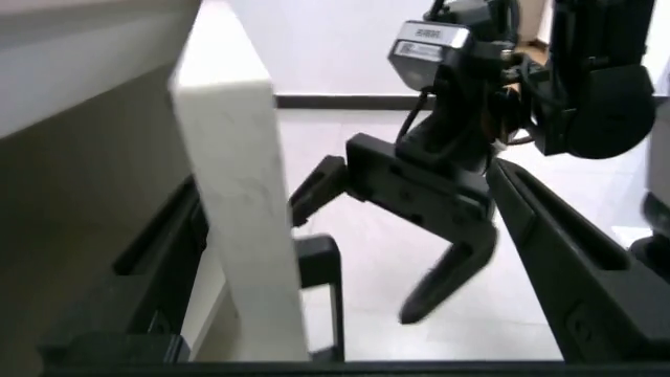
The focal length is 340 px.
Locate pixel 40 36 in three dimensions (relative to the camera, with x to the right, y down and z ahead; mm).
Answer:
(-192, -103, 223)

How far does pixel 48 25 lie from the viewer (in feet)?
0.749

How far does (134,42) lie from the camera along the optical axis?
32.4 cm

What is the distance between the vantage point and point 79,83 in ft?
0.875

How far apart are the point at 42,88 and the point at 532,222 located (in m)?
0.301

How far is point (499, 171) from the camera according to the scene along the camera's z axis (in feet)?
0.399

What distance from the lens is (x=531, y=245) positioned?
102 millimetres

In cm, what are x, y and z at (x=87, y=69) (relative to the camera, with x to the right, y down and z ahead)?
(-19.8, -9.9, 27.3)

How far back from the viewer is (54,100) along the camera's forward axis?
0.246 metres

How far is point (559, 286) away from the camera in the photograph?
0.089 m

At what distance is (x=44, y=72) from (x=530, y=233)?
30.2 cm

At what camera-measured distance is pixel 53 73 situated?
24.1cm

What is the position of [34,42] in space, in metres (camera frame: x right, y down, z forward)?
(-0.193, -0.097, 0.220)

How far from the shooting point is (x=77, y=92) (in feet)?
0.877
